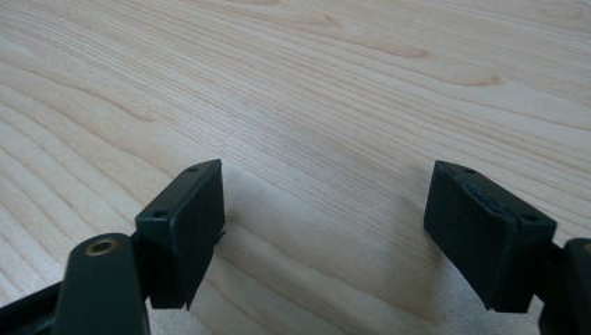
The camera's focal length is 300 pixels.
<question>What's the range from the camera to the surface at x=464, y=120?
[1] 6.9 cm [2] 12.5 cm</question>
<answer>2</answer>
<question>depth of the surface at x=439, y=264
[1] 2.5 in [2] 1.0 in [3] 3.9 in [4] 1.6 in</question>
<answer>3</answer>
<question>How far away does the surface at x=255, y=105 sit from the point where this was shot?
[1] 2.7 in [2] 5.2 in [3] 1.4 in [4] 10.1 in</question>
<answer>2</answer>
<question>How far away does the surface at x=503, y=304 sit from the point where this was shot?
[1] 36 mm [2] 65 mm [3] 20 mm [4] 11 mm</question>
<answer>2</answer>
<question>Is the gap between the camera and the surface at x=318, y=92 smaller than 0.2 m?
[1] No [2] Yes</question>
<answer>2</answer>
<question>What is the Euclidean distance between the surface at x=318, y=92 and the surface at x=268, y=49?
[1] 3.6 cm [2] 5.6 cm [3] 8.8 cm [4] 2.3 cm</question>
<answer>1</answer>
